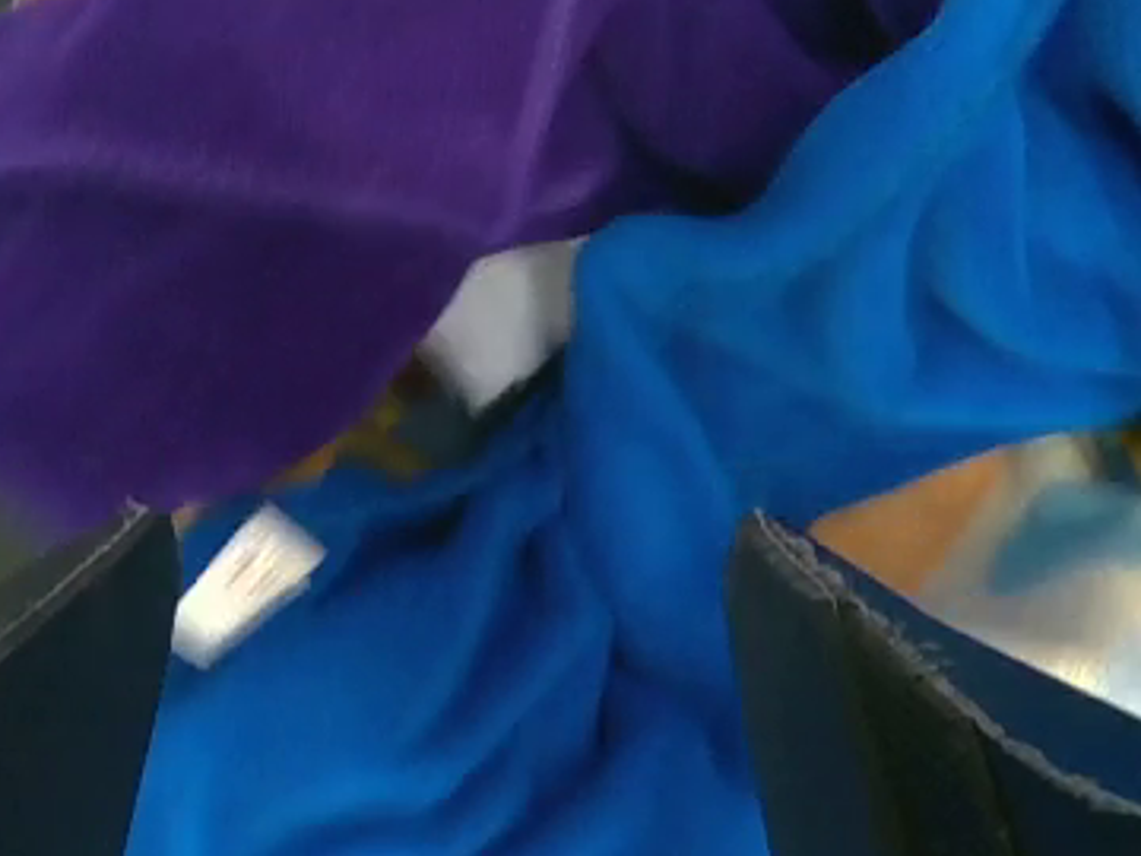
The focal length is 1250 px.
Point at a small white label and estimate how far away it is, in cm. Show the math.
Position in the image: (267, 559)
Edges: (186, 657), (298, 527)
Apparent size = √((298 - 186)² + (657 - 527)²) = 172 px
Real size ≈ 3.0 cm
Depth = focal length × real size / apparent size = 1250 × 3.0 / 172 = 21.8 cm
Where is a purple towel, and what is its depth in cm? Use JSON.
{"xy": [134, 236], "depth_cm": 20.9}
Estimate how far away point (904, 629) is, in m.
0.105
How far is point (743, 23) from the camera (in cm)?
24.8
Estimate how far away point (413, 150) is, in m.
0.220
